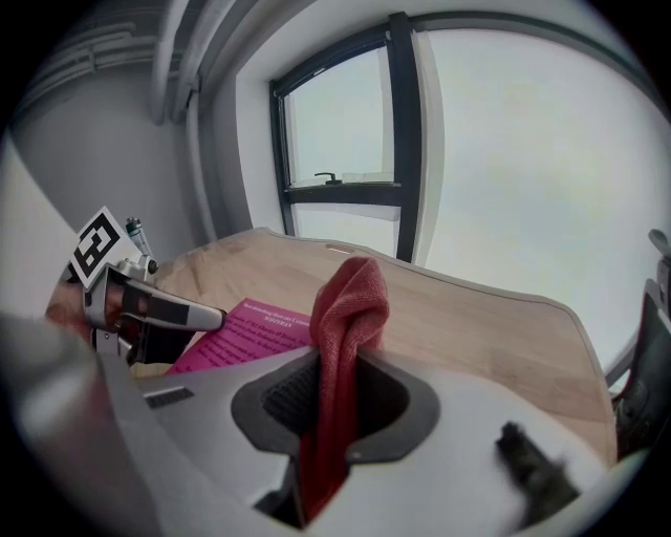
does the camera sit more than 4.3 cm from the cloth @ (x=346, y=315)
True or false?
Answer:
True.
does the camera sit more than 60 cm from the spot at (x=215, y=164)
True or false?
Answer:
True.
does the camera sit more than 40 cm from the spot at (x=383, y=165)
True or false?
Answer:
True.
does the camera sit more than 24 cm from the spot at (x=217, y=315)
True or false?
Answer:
False.
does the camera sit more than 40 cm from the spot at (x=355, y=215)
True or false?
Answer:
True.
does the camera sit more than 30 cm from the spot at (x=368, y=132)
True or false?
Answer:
True.
